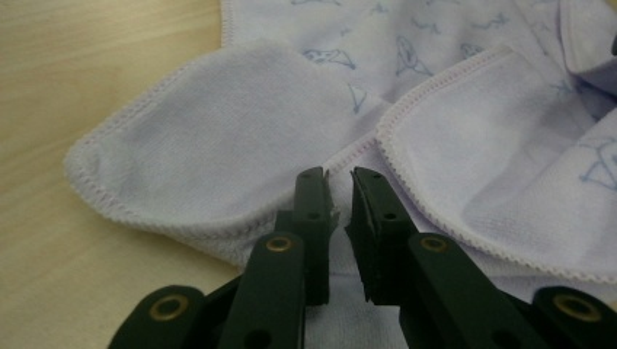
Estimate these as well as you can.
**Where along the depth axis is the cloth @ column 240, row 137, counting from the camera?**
It's about 10.1 centimetres away.

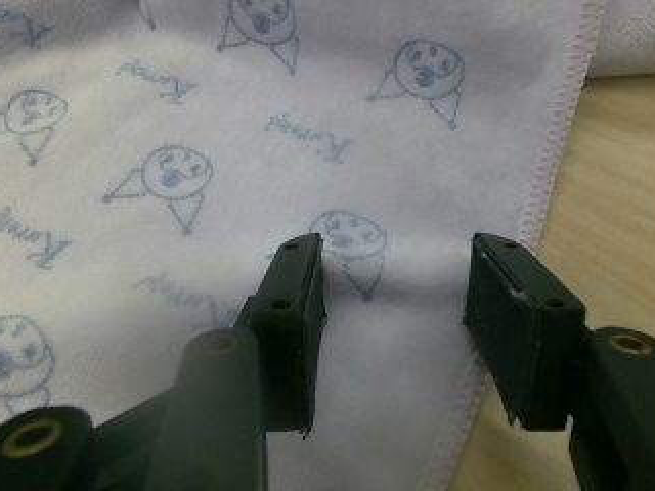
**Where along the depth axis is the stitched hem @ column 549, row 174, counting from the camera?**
It's about 11.2 centimetres away.

